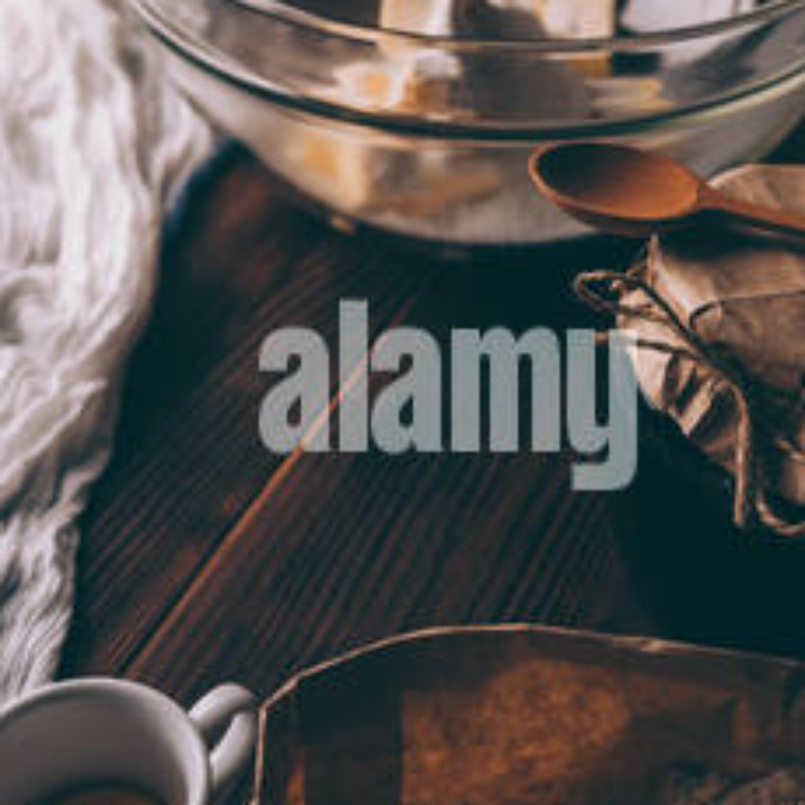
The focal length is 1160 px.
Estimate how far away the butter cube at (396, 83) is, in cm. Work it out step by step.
Opposite edges: (336, 74), (457, 83)
Real size ≈ 5.9 cm
Apparent size = √((457 − 336)² + (83 − 74)²) = 121 px
Distance = focal length × real size / apparent size = 1160 × 5.9 / 121 = 56.6 cm
